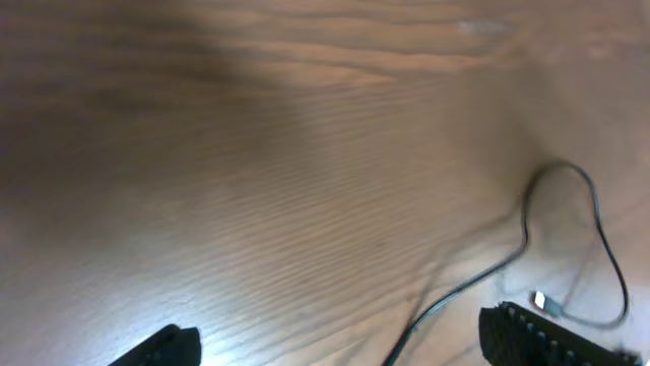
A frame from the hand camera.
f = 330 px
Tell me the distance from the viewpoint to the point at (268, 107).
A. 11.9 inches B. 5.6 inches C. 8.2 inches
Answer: C
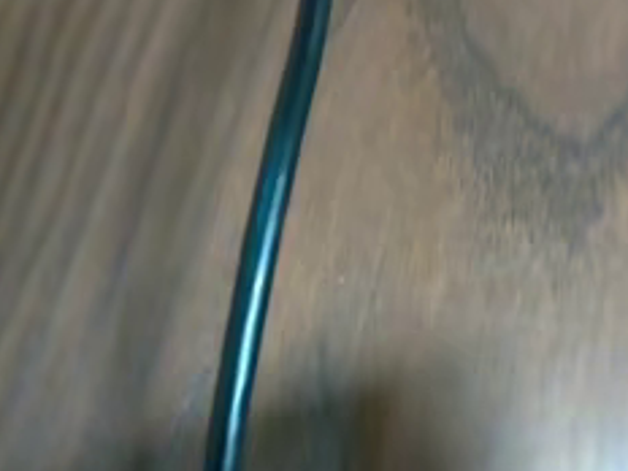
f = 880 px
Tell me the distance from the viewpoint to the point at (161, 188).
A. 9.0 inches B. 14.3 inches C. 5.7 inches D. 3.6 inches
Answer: C
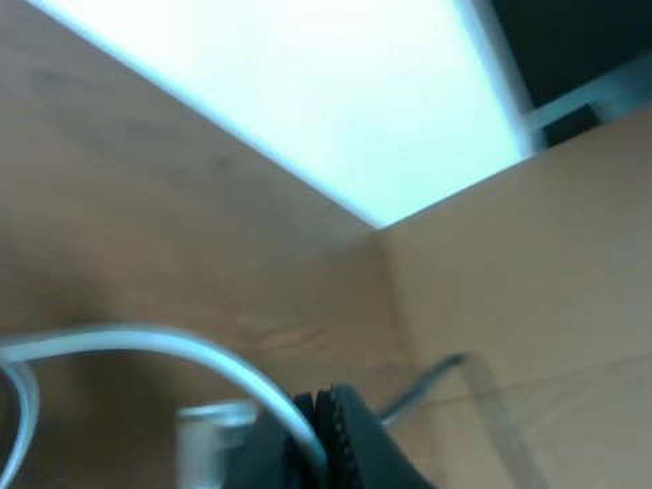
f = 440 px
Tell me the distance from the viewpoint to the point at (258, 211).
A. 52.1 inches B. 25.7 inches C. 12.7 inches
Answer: B
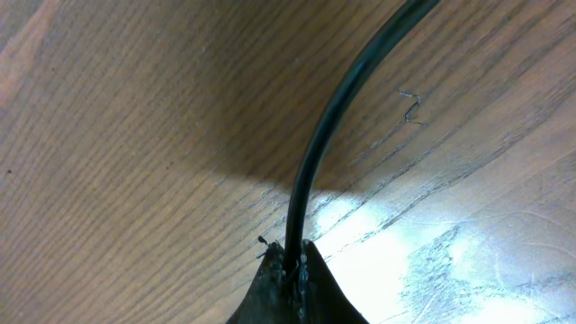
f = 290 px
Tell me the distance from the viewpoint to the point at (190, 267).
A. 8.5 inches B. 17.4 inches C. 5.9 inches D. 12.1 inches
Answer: C
